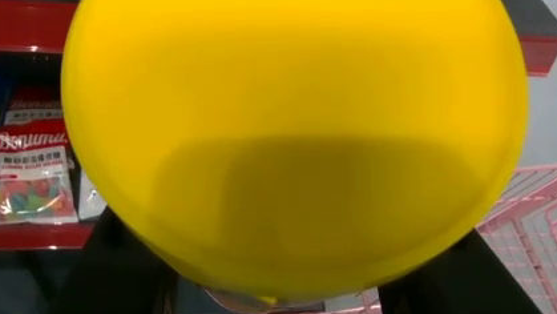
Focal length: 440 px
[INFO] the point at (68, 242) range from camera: 65.8 centimeters.
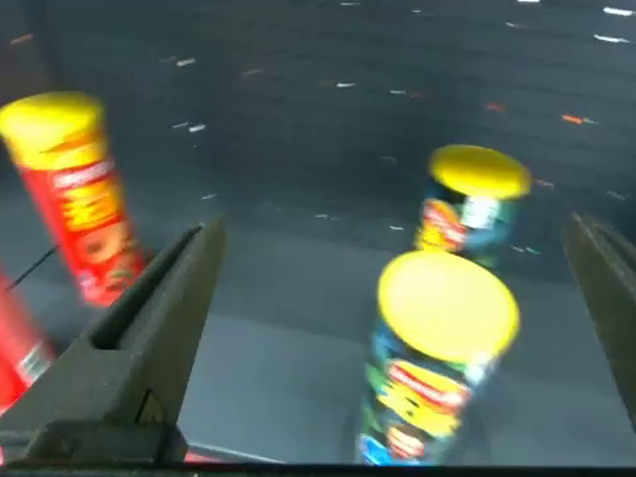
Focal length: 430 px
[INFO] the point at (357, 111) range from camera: 46.6 centimeters.
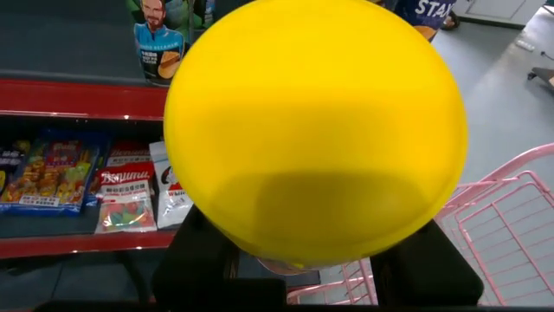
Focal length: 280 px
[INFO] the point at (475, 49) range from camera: 263.0 centimeters.
